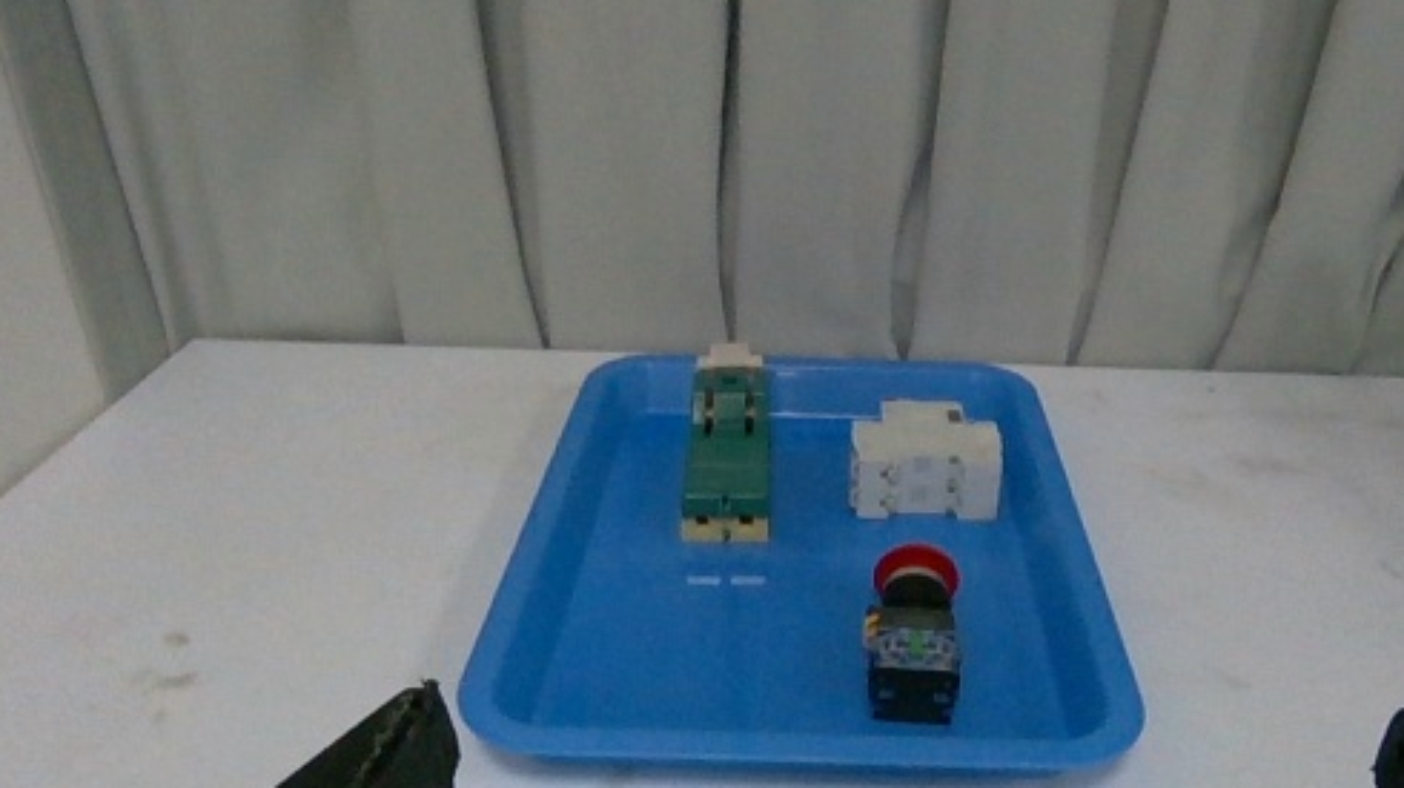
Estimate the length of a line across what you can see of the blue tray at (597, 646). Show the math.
Physical span: about 26.1 cm
Edge pixels: (514, 556), (1099, 571)
Span in the image = sqrt((1099 - 514)^2 + (571 - 556)^2) = 585 px
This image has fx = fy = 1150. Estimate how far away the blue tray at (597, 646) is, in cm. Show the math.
Distance = focal length * physical span / span in the image = 1150 * 26.1 / 585 = 51.3 cm
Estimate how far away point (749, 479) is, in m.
0.570
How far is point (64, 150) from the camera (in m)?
0.653
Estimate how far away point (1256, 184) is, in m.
0.688
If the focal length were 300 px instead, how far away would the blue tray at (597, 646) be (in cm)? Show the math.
Distance = focal length * physical span / span in the image = 300 * 26.1 / 585 = 13.4 cm
